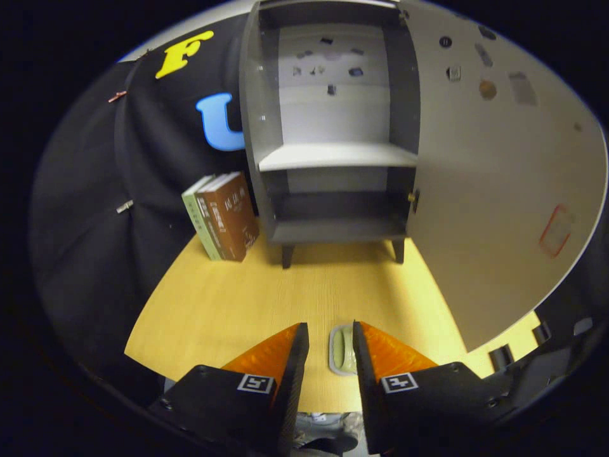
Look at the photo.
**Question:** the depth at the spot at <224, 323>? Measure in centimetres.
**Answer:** ~40.9 centimetres

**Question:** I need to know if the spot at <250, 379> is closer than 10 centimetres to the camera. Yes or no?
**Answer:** Yes

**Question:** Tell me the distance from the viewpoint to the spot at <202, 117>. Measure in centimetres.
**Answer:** ~58.6 centimetres

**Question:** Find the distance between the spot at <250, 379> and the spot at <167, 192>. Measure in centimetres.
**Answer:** ~93.9 centimetres

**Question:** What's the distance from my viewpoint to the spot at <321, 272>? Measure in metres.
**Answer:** ~0.503 metres

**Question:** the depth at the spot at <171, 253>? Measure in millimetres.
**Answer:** ~860 millimetres

